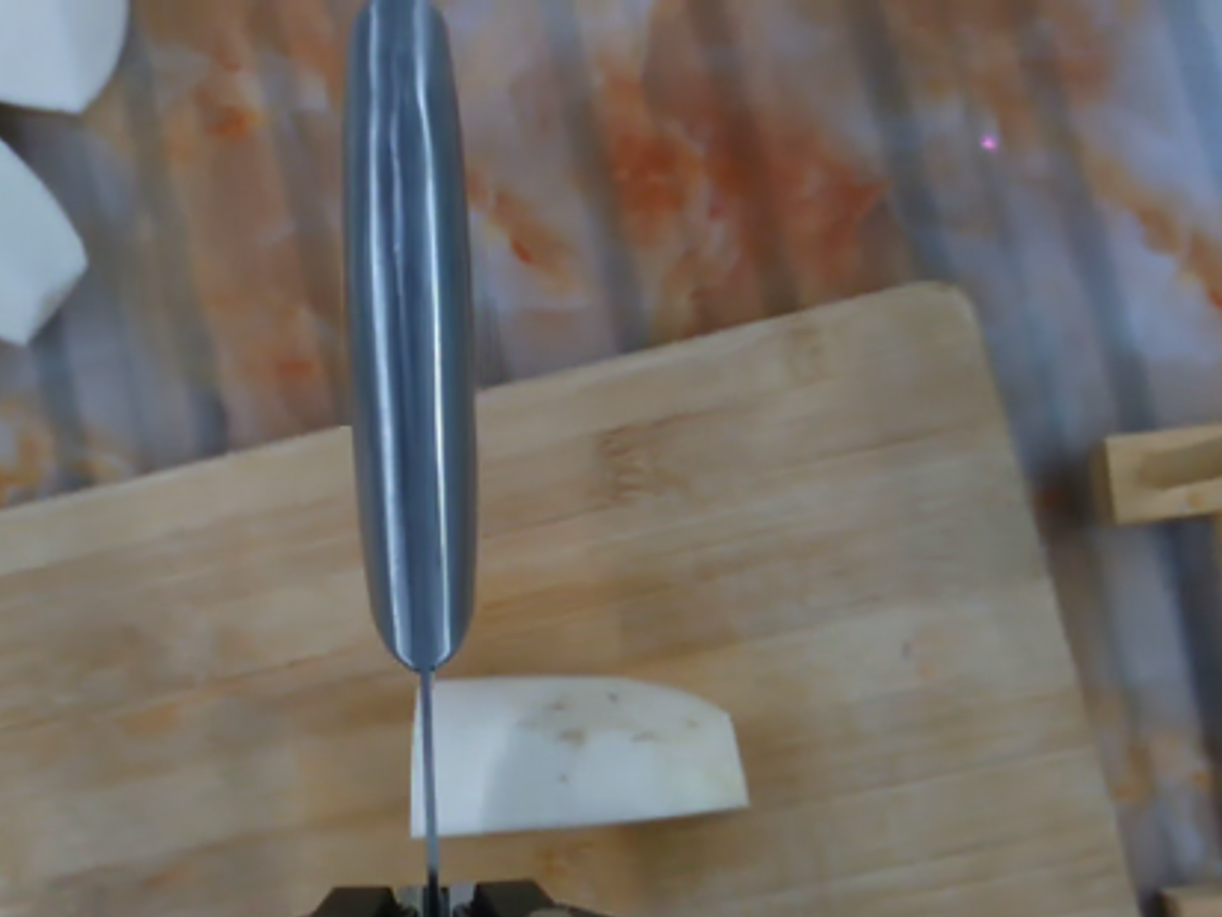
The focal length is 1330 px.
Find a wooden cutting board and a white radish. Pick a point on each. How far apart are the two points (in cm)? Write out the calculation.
Wooden cutting board: pixel (84, 690), depth ≈ 35.8 cm
White radish: pixel (569, 752), depth ≈ 31.3 cm
Difference across the image ≈ 12.6 cm
Depth difference = 35.8 - 31.3 = 4.5 cm
Total distance = √(difference across the image² + depth difference²) = √(12.6² + 4.5²) = 13.4 cm
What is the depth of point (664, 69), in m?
0.371
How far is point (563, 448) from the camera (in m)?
0.350
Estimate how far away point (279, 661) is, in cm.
35.3
